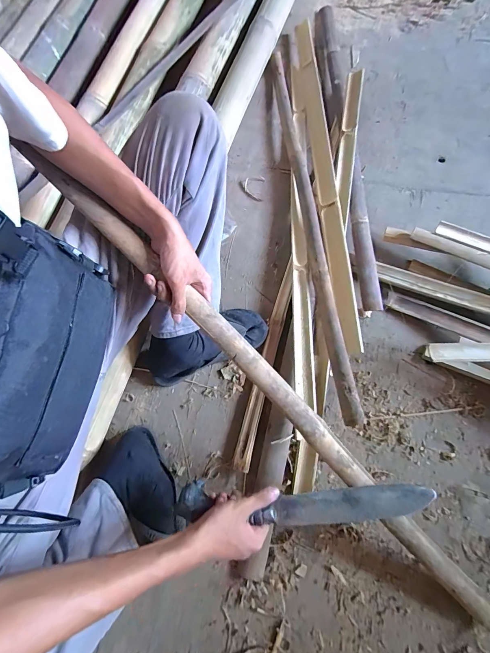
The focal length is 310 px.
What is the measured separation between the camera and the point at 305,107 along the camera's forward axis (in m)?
0.80

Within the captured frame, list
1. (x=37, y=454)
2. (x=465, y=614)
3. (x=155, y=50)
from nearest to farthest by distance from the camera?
(x=37, y=454) → (x=465, y=614) → (x=155, y=50)

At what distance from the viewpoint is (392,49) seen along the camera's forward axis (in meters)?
0.84

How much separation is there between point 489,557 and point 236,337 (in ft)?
1.84

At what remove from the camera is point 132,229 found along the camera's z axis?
1.343 ft

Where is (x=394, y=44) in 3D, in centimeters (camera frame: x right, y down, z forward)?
(44.0, -83.4, 86.4)

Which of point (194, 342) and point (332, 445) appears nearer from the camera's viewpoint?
point (332, 445)

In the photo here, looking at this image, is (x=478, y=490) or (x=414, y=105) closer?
(x=478, y=490)

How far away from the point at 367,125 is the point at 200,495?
91.1 cm

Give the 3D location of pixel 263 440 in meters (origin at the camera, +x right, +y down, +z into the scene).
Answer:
(0.033, 0.206, 0.592)

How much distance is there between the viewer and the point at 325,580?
1.790 feet

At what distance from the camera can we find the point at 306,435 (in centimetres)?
45.3

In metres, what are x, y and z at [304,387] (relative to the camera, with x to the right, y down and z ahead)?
(0.106, 0.108, 0.577)

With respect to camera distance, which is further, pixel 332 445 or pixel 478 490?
pixel 478 490

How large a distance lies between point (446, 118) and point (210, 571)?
1.16 metres

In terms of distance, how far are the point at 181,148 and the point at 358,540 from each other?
0.67 m

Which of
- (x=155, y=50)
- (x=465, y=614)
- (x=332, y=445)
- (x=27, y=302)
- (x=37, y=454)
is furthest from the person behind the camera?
(x=155, y=50)

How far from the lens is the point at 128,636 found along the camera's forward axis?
53.4 centimetres

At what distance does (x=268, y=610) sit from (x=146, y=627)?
198 mm

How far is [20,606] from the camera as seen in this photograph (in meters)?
0.27

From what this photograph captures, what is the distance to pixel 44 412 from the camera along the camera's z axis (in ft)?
0.95

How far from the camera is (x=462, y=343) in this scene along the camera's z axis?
0.57 m

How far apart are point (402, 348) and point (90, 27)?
1.26 meters
